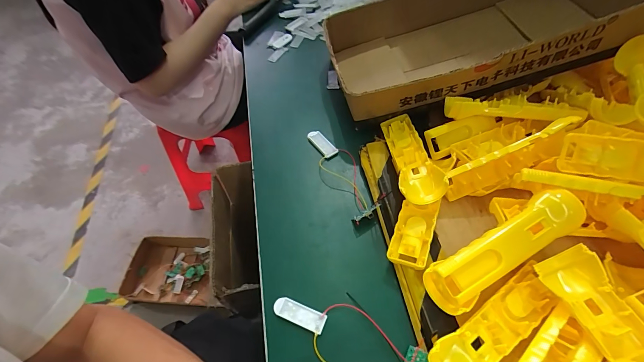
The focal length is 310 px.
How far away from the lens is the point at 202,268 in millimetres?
1102

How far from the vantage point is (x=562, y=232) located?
1.040ft

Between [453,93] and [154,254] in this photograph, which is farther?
[154,254]

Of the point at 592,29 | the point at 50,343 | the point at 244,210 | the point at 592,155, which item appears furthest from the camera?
the point at 244,210

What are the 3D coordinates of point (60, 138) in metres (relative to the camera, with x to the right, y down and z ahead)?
(-1.289, -0.210, 1.518)

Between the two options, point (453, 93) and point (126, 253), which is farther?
point (126, 253)

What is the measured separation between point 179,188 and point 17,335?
111.6cm

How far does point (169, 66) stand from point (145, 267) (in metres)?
0.733

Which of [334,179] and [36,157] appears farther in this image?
[36,157]

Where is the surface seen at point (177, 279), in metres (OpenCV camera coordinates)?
(-0.505, 0.348, 1.080)

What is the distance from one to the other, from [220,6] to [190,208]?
83.4cm

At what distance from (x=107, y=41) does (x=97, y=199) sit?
95.1 centimetres

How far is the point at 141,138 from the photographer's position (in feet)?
4.891

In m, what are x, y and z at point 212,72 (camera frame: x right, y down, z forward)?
(-0.269, -0.267, 0.756)

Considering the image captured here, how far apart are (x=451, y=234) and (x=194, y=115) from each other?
65.9cm

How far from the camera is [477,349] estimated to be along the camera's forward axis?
0.959 feet

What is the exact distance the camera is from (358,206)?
0.412 meters

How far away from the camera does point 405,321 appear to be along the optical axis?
1.080 feet

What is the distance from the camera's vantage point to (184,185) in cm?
117.9

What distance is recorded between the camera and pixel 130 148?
1.448 metres

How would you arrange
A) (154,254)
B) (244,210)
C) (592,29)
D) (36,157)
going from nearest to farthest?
1. (592,29)
2. (244,210)
3. (154,254)
4. (36,157)

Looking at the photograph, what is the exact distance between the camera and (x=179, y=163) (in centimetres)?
109.7

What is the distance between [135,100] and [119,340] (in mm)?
605
